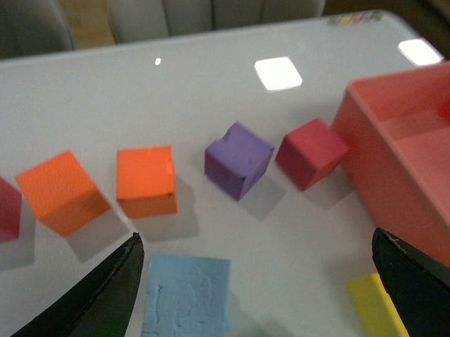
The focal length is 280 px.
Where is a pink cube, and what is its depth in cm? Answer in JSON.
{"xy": [311, 151], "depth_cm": 33.3}
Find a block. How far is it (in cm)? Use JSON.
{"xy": [61, 194], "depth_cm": 27.5}
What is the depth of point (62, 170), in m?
0.288
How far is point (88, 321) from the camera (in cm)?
6.7
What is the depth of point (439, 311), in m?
0.072
